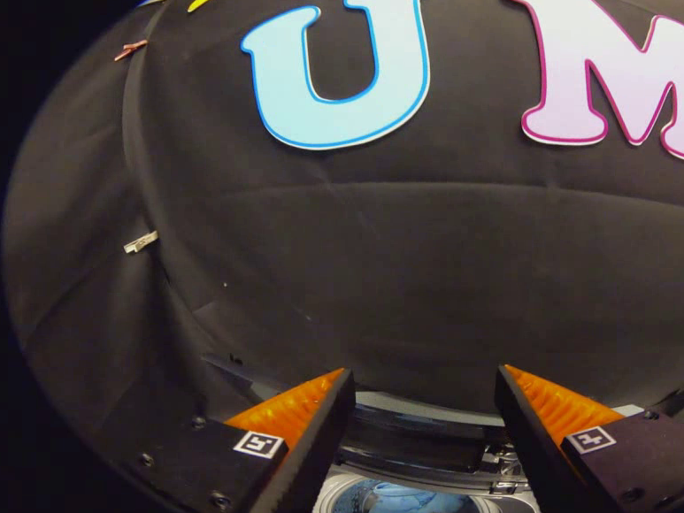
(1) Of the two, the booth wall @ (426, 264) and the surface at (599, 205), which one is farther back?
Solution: The booth wall @ (426, 264).
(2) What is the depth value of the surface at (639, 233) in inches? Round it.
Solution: 10 in.
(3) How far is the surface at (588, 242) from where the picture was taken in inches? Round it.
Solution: 12 in.
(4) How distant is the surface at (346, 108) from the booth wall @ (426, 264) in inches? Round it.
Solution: 12 in.
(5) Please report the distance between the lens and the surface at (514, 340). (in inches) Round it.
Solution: 18 in.
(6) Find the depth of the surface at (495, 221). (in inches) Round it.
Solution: 14 in.
